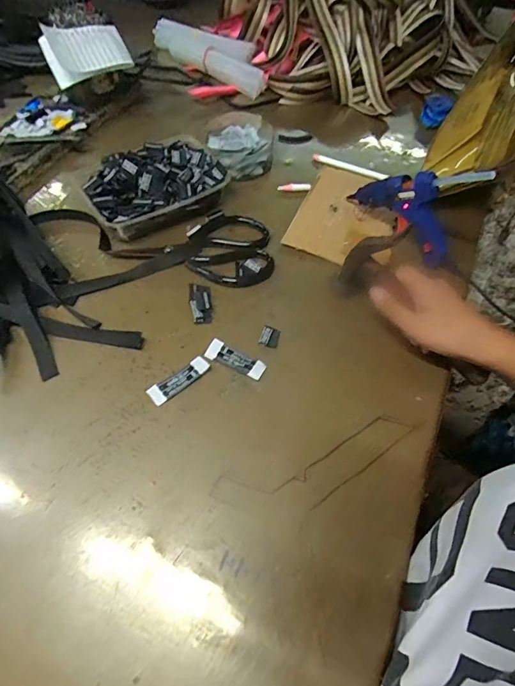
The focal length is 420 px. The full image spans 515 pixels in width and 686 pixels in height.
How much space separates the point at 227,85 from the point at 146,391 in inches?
21.84

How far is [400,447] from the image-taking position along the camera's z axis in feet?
1.26

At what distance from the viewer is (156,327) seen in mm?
446

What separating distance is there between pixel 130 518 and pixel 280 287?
28.4 cm

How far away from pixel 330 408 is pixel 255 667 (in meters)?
0.21

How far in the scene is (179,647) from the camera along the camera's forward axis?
30.1cm

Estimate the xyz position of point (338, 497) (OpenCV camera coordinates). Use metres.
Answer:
(0.070, 0.133, 0.362)

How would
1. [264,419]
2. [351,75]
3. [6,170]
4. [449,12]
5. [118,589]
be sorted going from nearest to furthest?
[118,589]
[264,419]
[6,170]
[351,75]
[449,12]

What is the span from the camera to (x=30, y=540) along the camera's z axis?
1.093 feet

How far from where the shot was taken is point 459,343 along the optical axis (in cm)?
38.5

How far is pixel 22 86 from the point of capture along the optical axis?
684mm

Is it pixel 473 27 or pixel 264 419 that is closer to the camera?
pixel 264 419

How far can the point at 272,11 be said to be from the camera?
71.5 cm

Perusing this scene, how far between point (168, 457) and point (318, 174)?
432mm

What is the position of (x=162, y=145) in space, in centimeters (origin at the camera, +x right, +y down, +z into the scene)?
(-12.3, -25.6, 54.6)

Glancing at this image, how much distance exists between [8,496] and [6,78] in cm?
68.2

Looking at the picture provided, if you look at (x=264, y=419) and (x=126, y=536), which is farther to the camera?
(x=264, y=419)

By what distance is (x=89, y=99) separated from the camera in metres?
0.63

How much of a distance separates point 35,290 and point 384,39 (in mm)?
667

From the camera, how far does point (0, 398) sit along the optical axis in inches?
15.63

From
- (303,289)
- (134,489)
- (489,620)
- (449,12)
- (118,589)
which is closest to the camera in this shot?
(489,620)

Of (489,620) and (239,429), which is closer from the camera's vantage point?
(489,620)

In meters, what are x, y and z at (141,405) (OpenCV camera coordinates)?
(-0.109, 0.059, 0.396)
